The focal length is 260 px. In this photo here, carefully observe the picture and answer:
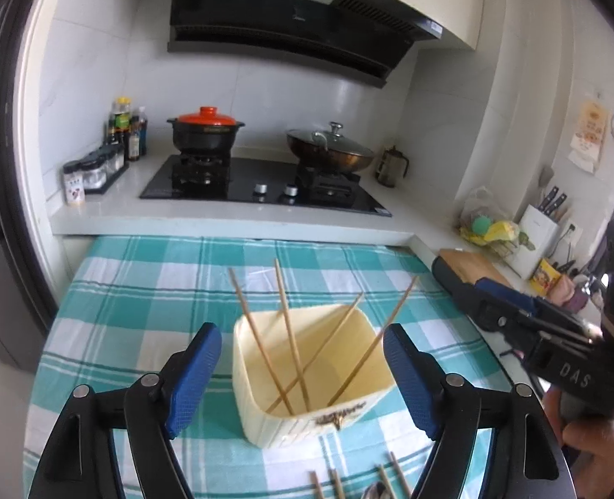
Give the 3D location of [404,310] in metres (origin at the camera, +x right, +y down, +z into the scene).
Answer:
(0.215, 0.131, 0.537)

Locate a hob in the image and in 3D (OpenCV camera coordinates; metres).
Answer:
(261, 186), at (-0.124, -0.174, 0.693)

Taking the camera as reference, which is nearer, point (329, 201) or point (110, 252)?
point (110, 252)

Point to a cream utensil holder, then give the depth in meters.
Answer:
(358, 401), 0.218 meters

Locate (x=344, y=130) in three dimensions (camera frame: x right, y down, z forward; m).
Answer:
(0.174, -0.545, 1.101)

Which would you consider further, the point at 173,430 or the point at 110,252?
the point at 110,252

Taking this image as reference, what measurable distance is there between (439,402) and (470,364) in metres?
0.510

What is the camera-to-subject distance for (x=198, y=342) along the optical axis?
98 mm

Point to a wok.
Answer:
(331,150)

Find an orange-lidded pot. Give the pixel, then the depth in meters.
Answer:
(206, 130), 0.649 meters

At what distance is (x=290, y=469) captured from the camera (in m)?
0.234

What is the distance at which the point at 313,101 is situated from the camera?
0.995 meters

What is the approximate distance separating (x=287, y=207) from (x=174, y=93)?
70.4cm

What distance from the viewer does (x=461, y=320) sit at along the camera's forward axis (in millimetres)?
547

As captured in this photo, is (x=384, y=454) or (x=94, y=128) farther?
(x=94, y=128)

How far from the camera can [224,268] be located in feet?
1.700

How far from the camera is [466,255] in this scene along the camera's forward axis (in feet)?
2.234

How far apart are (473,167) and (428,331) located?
0.663 metres

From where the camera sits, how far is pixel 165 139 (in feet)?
2.945

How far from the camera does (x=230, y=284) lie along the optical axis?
48.4 centimetres

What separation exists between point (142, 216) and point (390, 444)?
2.111ft

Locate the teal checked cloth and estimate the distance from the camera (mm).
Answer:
(142, 300), 392 mm
